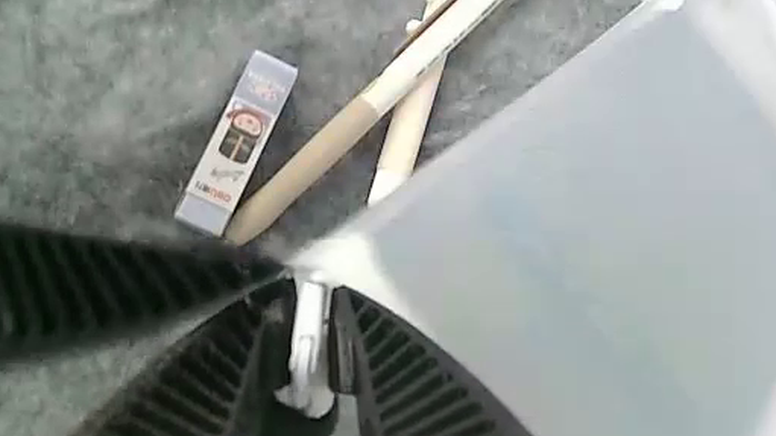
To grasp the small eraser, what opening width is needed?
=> 1.6 cm
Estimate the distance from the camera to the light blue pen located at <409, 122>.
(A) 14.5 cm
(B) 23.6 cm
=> B
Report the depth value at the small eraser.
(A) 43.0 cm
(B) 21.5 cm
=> B
